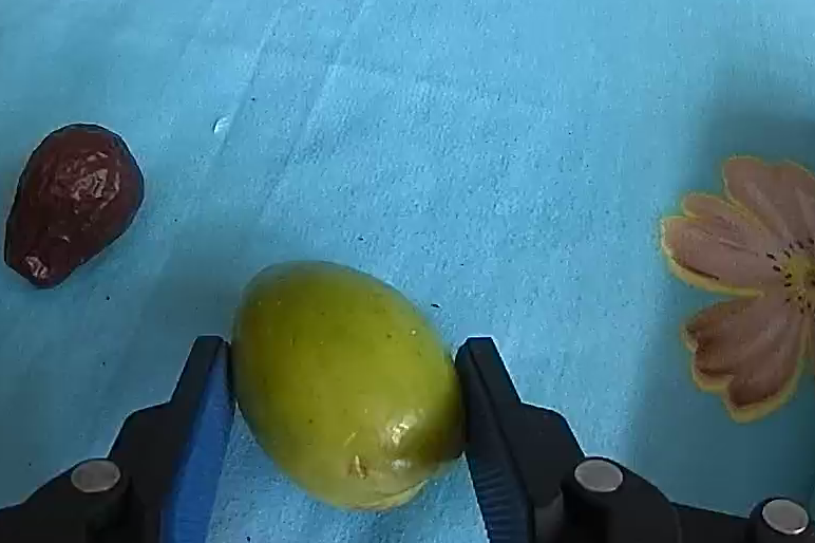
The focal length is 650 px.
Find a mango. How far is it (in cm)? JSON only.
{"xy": [349, 398], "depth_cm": 10.0}
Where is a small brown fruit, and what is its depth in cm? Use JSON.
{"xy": [79, 184], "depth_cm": 15.0}
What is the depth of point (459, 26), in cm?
18.5
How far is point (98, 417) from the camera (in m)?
0.135
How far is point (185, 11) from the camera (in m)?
0.207
